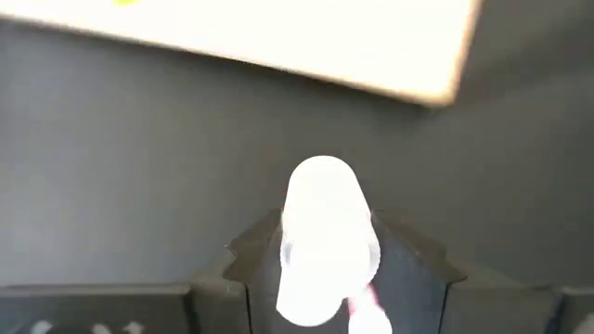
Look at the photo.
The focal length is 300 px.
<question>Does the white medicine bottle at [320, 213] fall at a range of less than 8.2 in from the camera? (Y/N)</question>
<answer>Y.</answer>
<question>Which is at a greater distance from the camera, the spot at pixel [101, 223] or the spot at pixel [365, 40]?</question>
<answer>The spot at pixel [101, 223].</answer>
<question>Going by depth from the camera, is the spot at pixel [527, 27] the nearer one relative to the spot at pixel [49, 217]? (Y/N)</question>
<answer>Y.</answer>
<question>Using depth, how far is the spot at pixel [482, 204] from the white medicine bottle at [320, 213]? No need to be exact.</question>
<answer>8 in.</answer>
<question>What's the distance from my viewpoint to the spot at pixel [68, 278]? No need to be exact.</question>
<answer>11 in.</answer>
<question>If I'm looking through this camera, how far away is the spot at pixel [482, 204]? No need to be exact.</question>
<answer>10 in.</answer>
